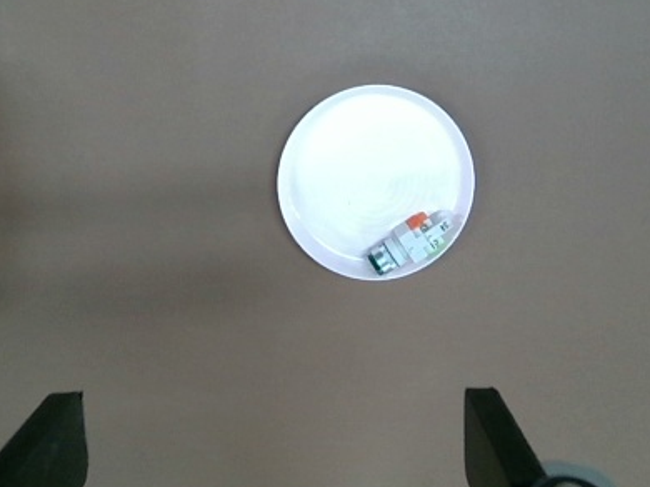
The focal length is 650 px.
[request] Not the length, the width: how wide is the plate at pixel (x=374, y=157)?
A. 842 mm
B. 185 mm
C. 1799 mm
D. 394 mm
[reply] B
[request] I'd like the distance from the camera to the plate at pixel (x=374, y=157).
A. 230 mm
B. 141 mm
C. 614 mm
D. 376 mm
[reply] C
